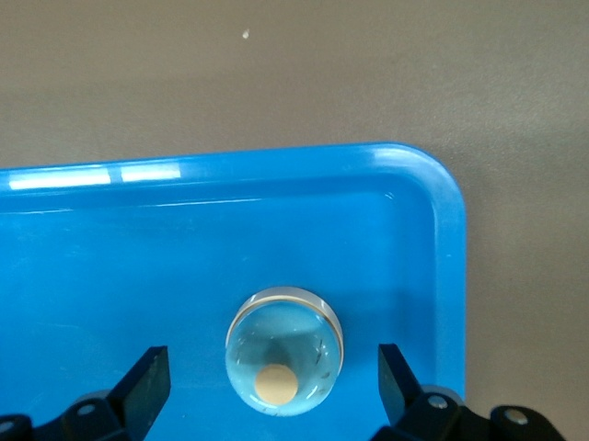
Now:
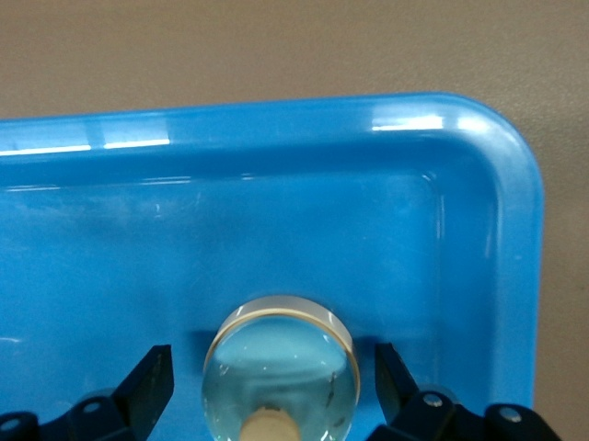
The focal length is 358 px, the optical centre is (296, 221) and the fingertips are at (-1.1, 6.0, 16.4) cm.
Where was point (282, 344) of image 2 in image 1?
[284, 321]
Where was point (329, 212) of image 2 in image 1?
[317, 223]
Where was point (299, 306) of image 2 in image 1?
[298, 294]
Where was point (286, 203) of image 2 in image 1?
[284, 217]
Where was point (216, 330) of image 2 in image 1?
[235, 312]
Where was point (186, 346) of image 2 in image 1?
[211, 326]
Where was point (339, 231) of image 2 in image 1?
[325, 237]
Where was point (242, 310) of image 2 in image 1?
[254, 298]
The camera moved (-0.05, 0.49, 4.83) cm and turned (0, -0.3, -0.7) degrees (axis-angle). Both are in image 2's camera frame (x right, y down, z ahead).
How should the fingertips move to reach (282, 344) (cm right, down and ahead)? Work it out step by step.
In image 1: (284, 321)
Lens distortion: small
Without the rotation = (284, 321) rotated by (0, 0.3, 0.7) degrees = (285, 321)
Disparity in y = 321 - 344 = -23 px
Pixels from centre = 321 - 221 = 100 px
Depth = (focal length × move down - pixels from centre × move ahead) / disparity = (358 × 0.49 - 100 × 4.83) / (-23) = (175.42 - 483) / (-23) = -307.58 / (-23) = 13.4 cm
Right of the camera = (x - centre x) × depth / focal length = (282 - 296) × 13.4 / 358 = -0.5 cm
Down from the camera = (y - centre y) × depth / focal length = (344 - 221) × 13.4 / 358 = 4.6 cm
From the fingertips = (right, down, depth) - fingertips = (-0.5, 4.6, 13.4) - (-1.1, 6.0, 16.4) = (0.6, -1.4, -3.0) cm
Would closing now pinch that exact spot? maybe
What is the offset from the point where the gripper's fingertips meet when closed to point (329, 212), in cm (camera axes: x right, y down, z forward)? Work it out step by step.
In image 1: (317, 223)
Lens distortion: small
Without the rotation = (317, 223) rotated by (0, 0.3, 0.7) degrees = (319, 223)
Disparity in y = 223 - 212 = 11 px
Pixels from centre = 223 - 221 = 2 px
Depth = (focal length × move down - pixels from centre × move ahead) / disparity = (358 × 0.49 - 2 × 4.83) / 11 = (175.42 - 9.66) / 11 = 165.76 / 11 = 15.1 cm
Right of the camera = (x - centre x) × depth / focal length = (329 - 296) × 15.1 / 358 = 1.4 cm
Down from the camera = (y - centre y) × depth / focal length = (212 - 221) × 15.1 / 358 = -0.4 cm
From the fingertips = (right, down, depth) - fingertips = (1.4, -0.4, 15.1) - (-1.1, 6.0, 16.4) = (2.5, -6.4, -1.3) cm
Would closing now pinch that exact spot? no
